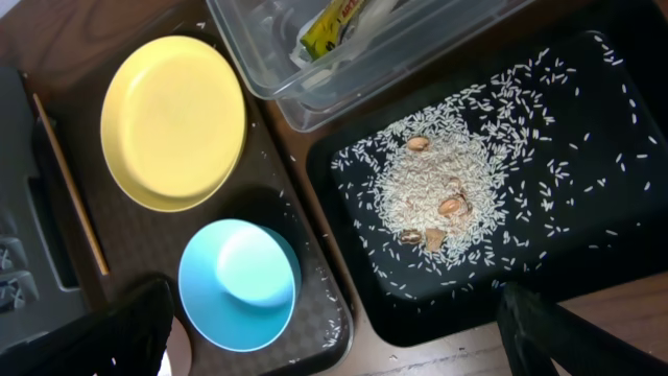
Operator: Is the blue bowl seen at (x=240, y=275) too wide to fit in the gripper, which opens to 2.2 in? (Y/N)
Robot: Y.
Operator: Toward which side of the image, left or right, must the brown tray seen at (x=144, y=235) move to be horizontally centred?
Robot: Right.
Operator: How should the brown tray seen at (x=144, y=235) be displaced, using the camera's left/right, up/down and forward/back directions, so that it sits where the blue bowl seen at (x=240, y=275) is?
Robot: Right: 4.8 in / down: 1.4 in / back: 1.5 in.
